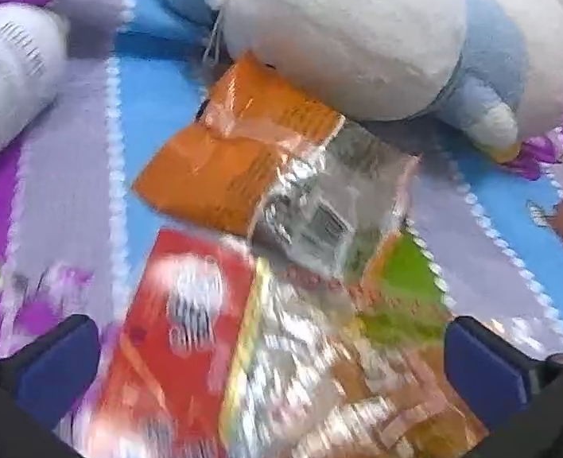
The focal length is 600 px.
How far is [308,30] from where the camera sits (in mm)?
268

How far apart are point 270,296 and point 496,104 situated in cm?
17.5

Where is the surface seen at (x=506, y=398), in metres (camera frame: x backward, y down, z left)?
(-0.106, 0.033, -0.044)

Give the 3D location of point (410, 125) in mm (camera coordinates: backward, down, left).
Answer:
(-363, -64, -81)

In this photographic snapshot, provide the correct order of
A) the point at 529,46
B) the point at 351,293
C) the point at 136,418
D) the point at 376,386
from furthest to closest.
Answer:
the point at 529,46 → the point at 351,293 → the point at 376,386 → the point at 136,418

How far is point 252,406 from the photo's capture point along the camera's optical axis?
20.4 cm

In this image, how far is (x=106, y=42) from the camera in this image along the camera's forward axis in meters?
0.309

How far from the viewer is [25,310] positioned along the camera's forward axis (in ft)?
0.654

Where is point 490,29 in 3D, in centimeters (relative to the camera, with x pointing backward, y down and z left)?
(-30.4, -11.0, -11.7)

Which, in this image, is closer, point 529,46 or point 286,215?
point 286,215

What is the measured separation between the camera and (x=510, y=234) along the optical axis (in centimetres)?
31.2

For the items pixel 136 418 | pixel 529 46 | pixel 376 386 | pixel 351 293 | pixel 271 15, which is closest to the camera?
pixel 136 418

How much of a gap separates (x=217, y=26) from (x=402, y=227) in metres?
0.142

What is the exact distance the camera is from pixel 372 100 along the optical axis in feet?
0.935

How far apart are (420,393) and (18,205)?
7.01 inches

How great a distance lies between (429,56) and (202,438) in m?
0.205

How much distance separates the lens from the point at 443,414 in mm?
212

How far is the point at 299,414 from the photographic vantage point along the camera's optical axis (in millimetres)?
207

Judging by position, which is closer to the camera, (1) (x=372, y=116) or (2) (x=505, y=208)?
(1) (x=372, y=116)

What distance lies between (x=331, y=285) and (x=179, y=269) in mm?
62

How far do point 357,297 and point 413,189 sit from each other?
0.096 metres

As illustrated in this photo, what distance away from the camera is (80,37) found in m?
0.299

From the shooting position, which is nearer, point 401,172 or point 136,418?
point 136,418
